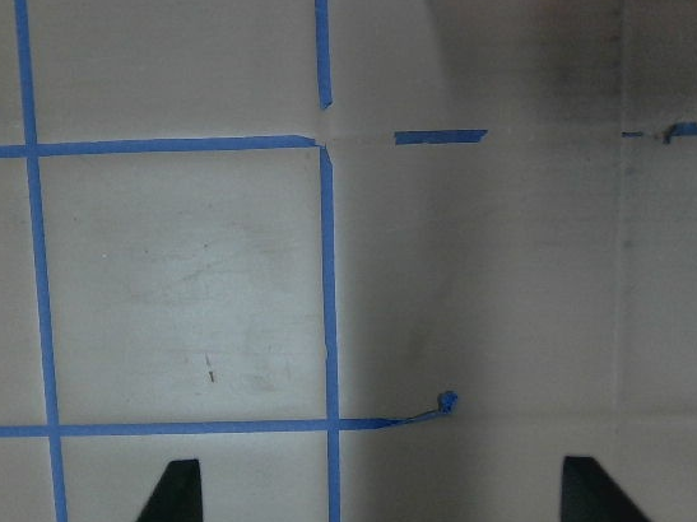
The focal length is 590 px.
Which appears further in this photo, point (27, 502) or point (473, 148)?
point (27, 502)

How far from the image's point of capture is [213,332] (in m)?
0.499

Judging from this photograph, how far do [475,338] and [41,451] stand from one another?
0.389 meters

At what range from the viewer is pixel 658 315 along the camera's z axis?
0.497m

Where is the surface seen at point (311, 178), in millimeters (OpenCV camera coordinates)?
(-30, -67, 482)

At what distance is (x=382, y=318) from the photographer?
19.57 inches

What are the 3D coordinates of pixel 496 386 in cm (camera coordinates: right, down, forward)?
(12.6, 10.7, 50.5)

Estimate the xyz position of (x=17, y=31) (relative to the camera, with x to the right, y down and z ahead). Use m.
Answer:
(-0.266, -0.185, 0.465)

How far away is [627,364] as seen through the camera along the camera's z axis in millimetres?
502

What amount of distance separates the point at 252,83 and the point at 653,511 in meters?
0.500

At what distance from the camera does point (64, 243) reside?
0.489 meters

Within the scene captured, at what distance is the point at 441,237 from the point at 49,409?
36.7 centimetres

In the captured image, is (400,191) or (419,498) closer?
(400,191)

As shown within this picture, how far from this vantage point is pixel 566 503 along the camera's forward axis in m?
0.144

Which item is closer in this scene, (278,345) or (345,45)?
(345,45)

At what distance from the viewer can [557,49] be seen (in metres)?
0.468

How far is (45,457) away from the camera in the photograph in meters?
0.514

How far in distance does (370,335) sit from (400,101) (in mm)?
195

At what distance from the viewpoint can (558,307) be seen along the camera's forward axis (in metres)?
0.496

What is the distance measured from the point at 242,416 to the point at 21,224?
9.70 inches

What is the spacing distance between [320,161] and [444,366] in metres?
0.201
